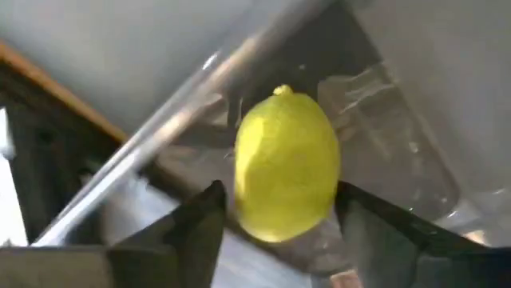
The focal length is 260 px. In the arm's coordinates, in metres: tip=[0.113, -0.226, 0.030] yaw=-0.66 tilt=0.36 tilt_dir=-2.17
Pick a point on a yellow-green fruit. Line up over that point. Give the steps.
Yellow-green fruit: at (285, 163)
Going straight down, the gripper lands at: (281, 191)
Gap right in the image ~ -0.001 m
Gap up in the image ~ 0.024 m
Image right, in the arm's axes = (cos(yaw), sin(yaw)) = (cos(-0.66), sin(-0.66)) = (0.790, -0.613)
Image up, in the arm's axes = (-sin(yaw), cos(yaw)) = (0.613, 0.790)
Move = gap right * image right + gap up * image up = -0.001 * (0.790, -0.613) + 0.024 * (0.613, 0.790) = (0.014, 0.020) m
New position = tip + move = (0.113, -0.226) + (0.014, 0.020) = (0.127, -0.206) m
Length of the move = sqrt(0.014**2 + 0.020**2) = 0.024 m
Lined up before moving (within 0.02 m)? 0.024 >= 0.02, so no
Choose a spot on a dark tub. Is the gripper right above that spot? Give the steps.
Dark tub: at (399, 152)
Going straight down, the gripper lands at: (281, 191)
Gap right in the image ~ 0.076 m
Gap up in the image ~ -0.018 m (as if seen from straight overhead; perspective puts the point's pixel above the landing spot)
Image right, in the arm's axes = (cos(yaw), sin(yaw)) = (cos(-0.66), sin(-0.66)) = (0.790, -0.613)
Image up, in the arm's axes = (-sin(yaw), cos(yaw)) = (0.613, 0.790)
Move = gap right * image right + gap up * image up = 0.076 * (0.790, -0.613) + (-0.018) * (0.613, 0.790) = (0.049, -0.061) m
New position = tip + move = (0.113, -0.226) + (0.049, -0.061) = (0.162, -0.287) m
Length of the move = sqrt(0.049**2 + (-0.061)**2) = 0.078 m
Lined up (within 0.02 m)? 0.078 >= 0.02, so no
